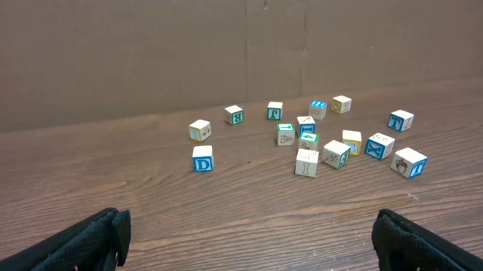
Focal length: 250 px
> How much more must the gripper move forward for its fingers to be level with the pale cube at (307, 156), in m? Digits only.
0.247
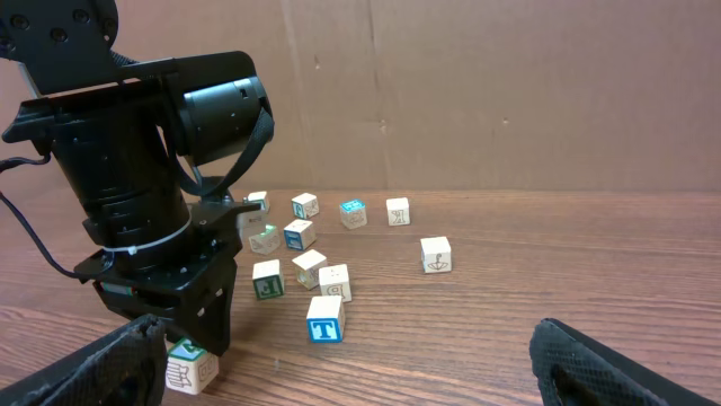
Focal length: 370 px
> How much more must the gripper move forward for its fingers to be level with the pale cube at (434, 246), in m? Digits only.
0.282
